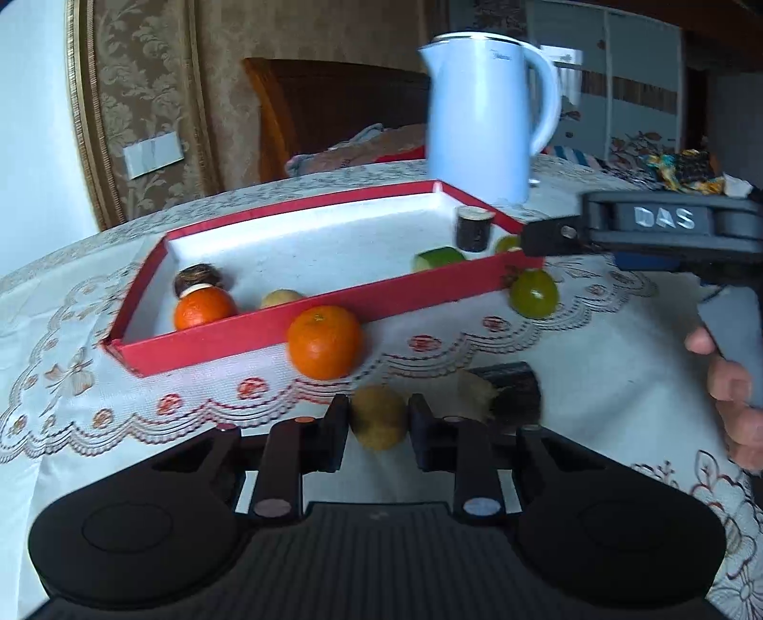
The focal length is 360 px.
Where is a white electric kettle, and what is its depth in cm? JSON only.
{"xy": [480, 145], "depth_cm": 39.3}
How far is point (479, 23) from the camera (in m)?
2.531
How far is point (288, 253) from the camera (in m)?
0.327
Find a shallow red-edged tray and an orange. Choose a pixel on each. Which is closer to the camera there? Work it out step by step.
Shallow red-edged tray: pixel (332, 227), depth: about 36.7 cm
Orange: pixel (324, 338), depth: about 18.1 cm
Comparison: 18.1 < 36.7
Closer to the camera: orange
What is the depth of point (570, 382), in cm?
17.9
